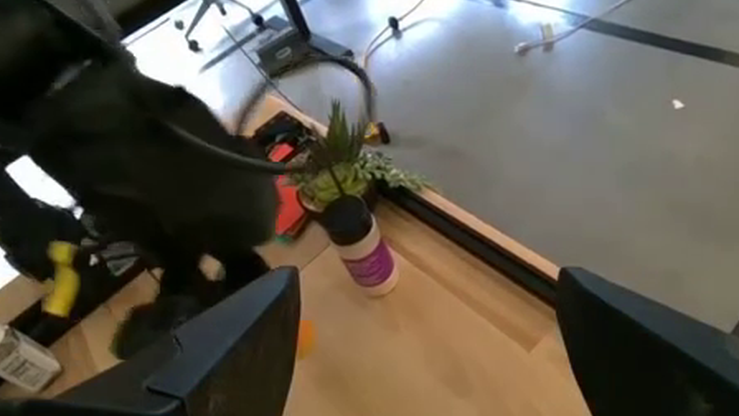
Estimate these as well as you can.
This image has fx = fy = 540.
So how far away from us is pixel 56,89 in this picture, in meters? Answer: 0.288 meters
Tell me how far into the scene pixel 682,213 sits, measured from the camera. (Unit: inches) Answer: 56.1 inches
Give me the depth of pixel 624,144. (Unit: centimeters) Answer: 165.1 centimeters
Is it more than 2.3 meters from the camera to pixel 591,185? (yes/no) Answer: no
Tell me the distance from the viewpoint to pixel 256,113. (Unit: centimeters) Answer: 94.6 centimeters
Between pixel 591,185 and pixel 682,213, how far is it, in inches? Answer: 10.1 inches
